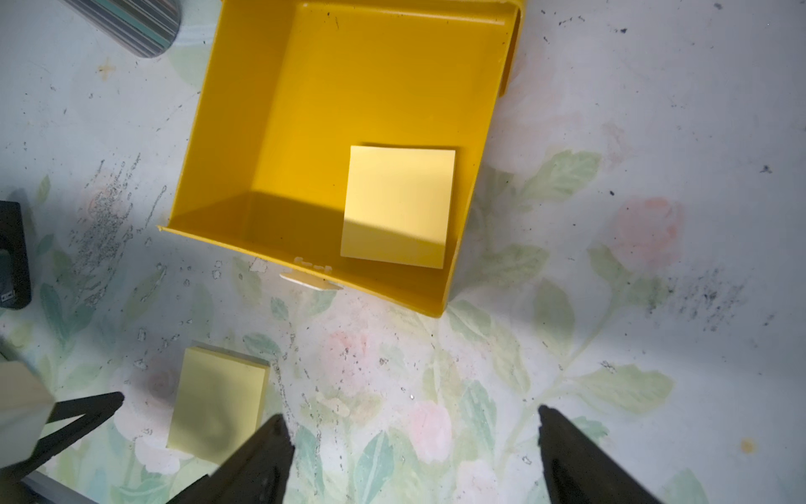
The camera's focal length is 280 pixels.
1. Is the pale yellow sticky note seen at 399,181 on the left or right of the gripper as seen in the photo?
left
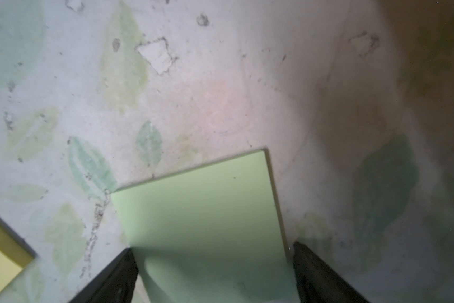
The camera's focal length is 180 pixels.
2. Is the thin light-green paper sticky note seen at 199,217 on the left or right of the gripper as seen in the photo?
left
